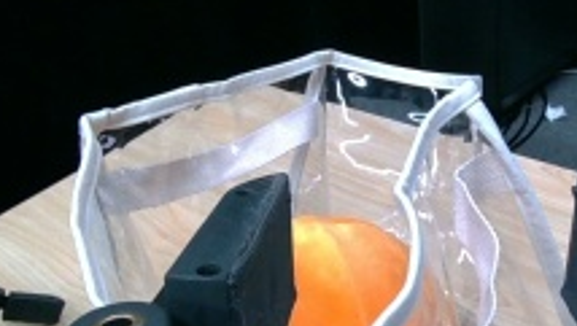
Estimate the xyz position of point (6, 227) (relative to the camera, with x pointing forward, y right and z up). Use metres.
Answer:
(0.647, -0.283, -0.068)

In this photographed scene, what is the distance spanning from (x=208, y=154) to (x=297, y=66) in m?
0.09

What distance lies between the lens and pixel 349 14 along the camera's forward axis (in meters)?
1.63

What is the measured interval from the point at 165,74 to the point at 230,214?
1180 mm

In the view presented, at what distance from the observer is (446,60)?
1560mm

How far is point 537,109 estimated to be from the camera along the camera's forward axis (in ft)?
5.79

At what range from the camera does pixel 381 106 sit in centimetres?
42.9

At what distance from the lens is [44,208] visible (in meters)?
0.66

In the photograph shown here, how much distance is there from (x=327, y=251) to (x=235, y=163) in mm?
143

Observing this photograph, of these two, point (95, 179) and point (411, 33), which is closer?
point (95, 179)

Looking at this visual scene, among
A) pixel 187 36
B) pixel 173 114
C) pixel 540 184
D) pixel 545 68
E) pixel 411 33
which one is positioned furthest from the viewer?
pixel 545 68

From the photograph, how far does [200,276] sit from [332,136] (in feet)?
1.22

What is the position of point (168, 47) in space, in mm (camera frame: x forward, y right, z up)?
(1223, -229, 226)

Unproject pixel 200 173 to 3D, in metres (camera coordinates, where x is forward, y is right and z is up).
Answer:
(0.387, -0.054, -0.007)

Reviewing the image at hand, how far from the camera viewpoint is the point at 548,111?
5.684 ft

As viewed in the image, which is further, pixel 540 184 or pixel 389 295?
pixel 540 184

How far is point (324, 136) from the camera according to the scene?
44.1 centimetres

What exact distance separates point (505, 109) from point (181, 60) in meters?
0.91

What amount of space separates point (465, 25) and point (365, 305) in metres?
1.35

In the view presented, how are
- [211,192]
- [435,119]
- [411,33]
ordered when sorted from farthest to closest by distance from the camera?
[411,33] > [211,192] > [435,119]

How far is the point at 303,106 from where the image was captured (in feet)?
1.41

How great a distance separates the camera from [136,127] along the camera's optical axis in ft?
1.09

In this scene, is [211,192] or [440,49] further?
[440,49]
